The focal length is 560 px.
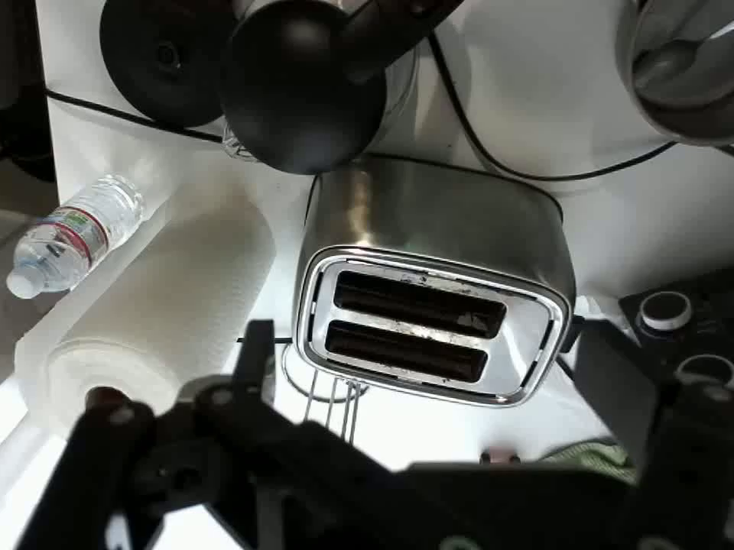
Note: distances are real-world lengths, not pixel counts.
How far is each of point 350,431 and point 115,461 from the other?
0.739 m

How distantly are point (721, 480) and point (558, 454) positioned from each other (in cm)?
75.9

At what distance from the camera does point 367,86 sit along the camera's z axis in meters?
0.376

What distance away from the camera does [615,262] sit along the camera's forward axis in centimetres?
63.5

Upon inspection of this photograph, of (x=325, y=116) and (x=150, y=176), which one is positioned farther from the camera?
(x=150, y=176)

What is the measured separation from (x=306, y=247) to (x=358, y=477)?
40.0 centimetres

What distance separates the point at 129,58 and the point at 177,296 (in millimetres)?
255

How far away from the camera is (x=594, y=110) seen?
1.820 ft

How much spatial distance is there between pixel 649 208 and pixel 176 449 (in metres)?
0.601

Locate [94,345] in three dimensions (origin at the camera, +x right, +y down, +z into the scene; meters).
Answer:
(-0.197, 0.051, 0.391)

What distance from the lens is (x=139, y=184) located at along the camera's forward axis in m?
0.635

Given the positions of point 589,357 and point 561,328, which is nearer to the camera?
point 589,357

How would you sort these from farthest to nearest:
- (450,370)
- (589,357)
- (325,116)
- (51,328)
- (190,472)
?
(450,370) → (51,328) → (325,116) → (589,357) → (190,472)

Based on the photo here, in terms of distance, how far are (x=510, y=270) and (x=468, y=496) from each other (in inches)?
14.62

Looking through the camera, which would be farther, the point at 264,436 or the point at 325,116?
the point at 325,116

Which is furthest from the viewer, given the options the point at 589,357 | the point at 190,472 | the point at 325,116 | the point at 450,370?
the point at 450,370

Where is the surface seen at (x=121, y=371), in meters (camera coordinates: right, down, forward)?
(-0.179, 0.071, 0.397)

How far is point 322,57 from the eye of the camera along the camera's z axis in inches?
14.28

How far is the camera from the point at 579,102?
1.810 ft

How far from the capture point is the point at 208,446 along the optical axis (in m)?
0.107

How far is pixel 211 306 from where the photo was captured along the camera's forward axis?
47.7 cm

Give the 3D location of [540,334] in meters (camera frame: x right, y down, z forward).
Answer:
(0.141, 0.049, 0.473)

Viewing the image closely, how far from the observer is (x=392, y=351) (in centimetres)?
49.8
